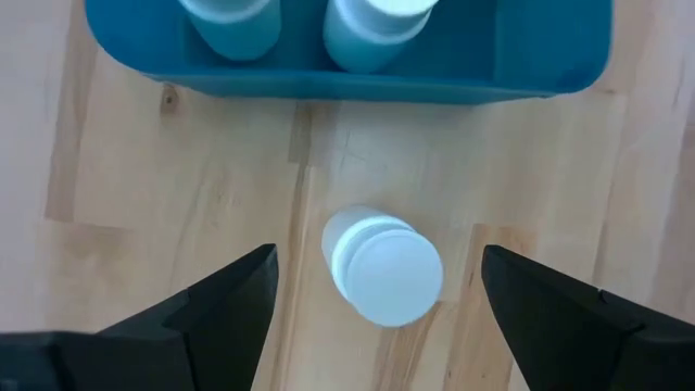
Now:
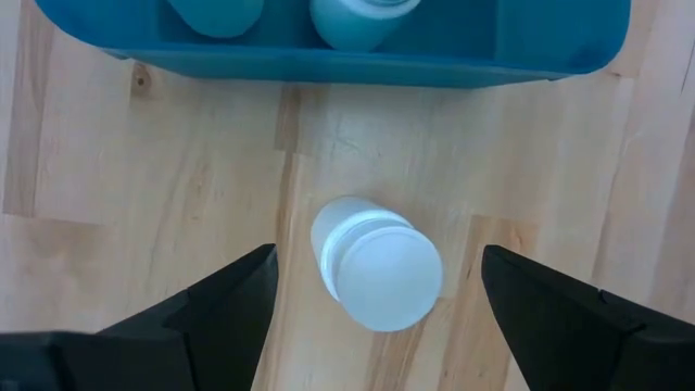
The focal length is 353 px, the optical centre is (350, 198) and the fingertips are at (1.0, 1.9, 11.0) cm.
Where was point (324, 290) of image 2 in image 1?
[335, 291]
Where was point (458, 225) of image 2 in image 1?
[461, 233]
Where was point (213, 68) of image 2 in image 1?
[236, 89]
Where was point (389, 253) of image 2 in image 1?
[392, 254]
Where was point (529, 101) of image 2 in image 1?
[527, 116]
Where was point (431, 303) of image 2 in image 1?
[432, 299]
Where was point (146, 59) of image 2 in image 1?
[175, 80]
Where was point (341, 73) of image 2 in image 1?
[350, 92]
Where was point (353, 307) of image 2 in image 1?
[361, 306]
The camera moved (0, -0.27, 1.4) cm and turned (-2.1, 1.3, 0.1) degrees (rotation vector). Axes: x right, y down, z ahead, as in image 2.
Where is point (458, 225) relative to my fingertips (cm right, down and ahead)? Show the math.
Match in image 1: (461, 233)
Lens distortion: small
Without the rotation = (461, 233) rotated by (2.1, -1.3, -0.1) degrees = (452, 220)
Shift in x = 452 − 458 = -6 px, too small to triangulate
Depth by eye ≈ 21.0 cm
Right of the camera = (x − centre x) × depth ÷ focal length = (458 − 350) × 21.0 ÷ 353 = 6.4 cm
Down from the camera = (y − centre y) × depth ÷ focal length = (225 − 198) × 21.0 ÷ 353 = 1.6 cm
Offset = (right, down, depth) − fingertips = (6.4, 1.6, 21.0) − (1.0, 1.9, 11.0) = (5.4, -0.3, 10.0) cm
Is that point where the fingertips would close? no
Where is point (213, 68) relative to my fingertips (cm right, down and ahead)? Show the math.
Match in image 1: (236, 89)
Lens distortion: small, but the shift is too small to rely on once the turn is undone
Depth by eye ≈ 14.2 cm
Right of the camera = (x − centre x) × depth ÷ focal length = (213 − 350) × 14.2 ÷ 353 = -5.5 cm
Down from the camera = (y − centre y) × depth ÷ focal length = (68 − 198) × 14.2 ÷ 353 = -5.2 cm
Offset = (right, down, depth) − fingertips = (-5.5, -5.2, 14.2) − (1.0, 1.9, 11.0) = (-6.5, -7.1, 3.2) cm
Is that point where the fingertips would close? no
